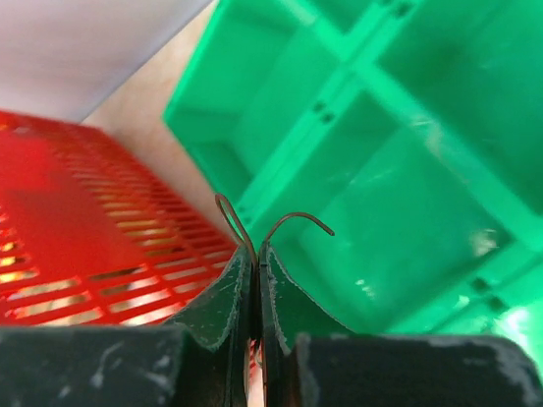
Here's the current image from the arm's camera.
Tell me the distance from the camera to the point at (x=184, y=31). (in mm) 417
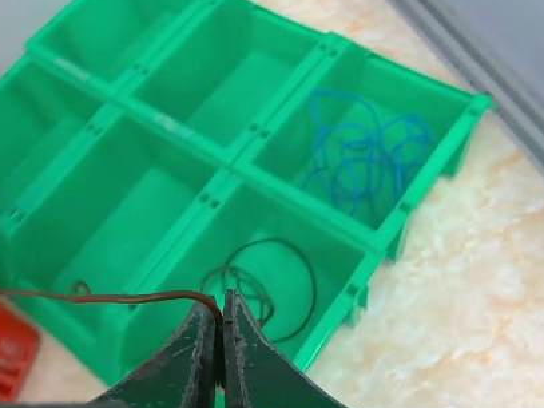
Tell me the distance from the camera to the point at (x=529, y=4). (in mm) 466
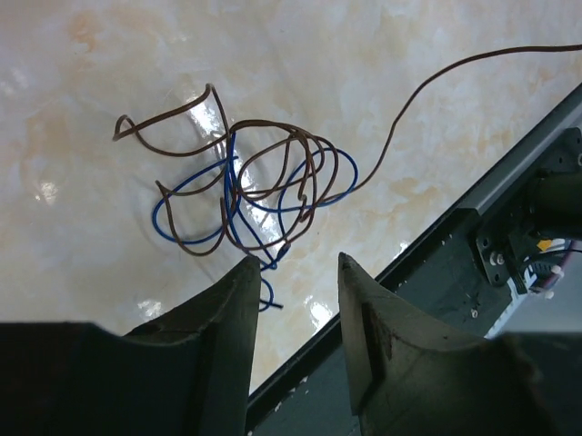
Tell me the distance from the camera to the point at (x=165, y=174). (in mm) 178
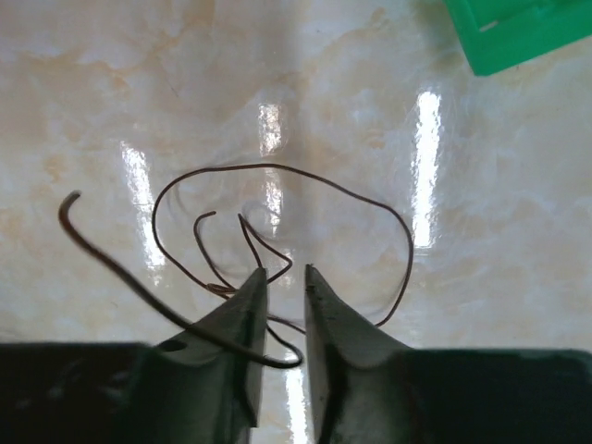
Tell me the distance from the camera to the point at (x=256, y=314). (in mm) 98
